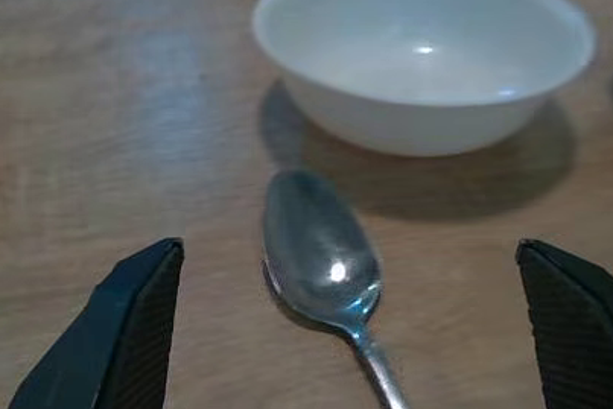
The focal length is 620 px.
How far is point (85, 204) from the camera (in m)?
0.239
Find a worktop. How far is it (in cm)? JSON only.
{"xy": [102, 3], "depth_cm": 39.4}
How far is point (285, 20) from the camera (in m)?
0.288
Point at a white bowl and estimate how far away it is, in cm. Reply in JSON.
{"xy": [423, 50], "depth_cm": 31.6}
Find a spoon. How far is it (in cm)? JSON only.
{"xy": [329, 265], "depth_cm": 20.0}
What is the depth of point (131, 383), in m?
0.075
